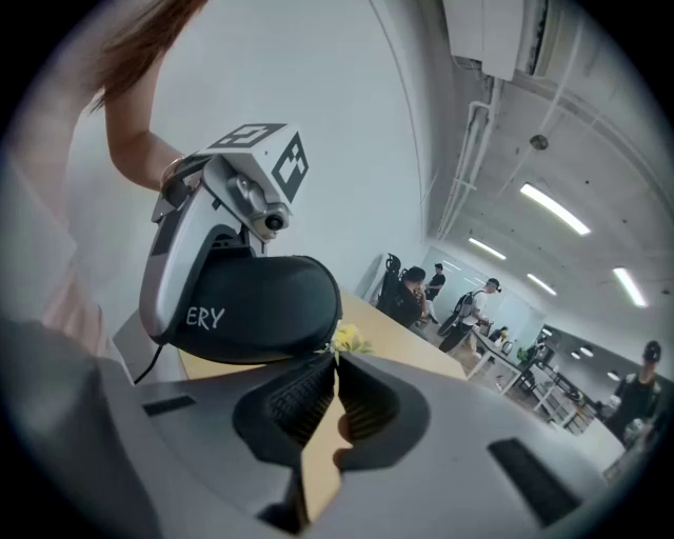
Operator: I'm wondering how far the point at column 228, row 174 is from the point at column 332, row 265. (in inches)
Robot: 37.3
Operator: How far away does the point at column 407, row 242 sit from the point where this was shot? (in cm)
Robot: 255.6
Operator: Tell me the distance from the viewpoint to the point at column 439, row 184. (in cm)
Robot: 248.9
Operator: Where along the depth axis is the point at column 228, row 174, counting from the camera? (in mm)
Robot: 107
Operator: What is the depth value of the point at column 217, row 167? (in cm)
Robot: 9.8
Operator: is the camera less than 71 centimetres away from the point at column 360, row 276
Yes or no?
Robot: No
